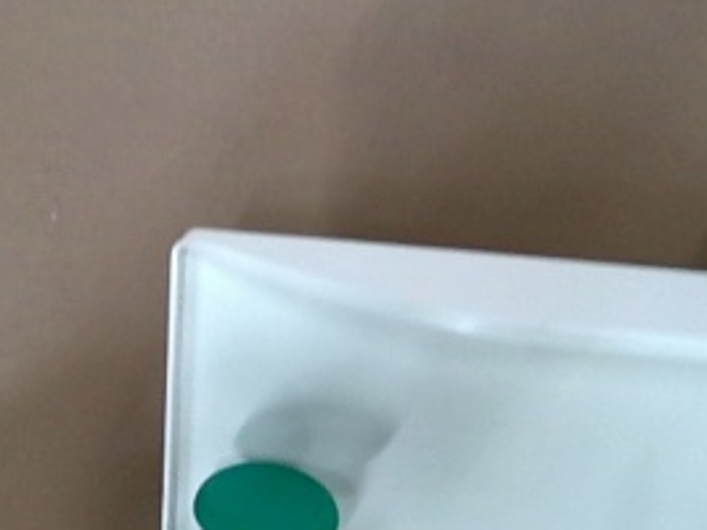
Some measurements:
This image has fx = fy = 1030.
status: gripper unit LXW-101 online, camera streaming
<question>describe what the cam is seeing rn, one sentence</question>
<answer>A close, slightly blurry view of the corner of a white tray-like object on a brown surface, with a green oval item near the bottom edge.</answer>
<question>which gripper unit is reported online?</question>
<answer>Unit LXW-101</answer>
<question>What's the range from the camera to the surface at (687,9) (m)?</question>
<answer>0.33 m.</answer>
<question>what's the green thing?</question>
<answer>It's a smooth green oval, possibly a lid or cap, but I can't tell for sure.</answer>
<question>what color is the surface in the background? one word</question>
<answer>Brown</answer>
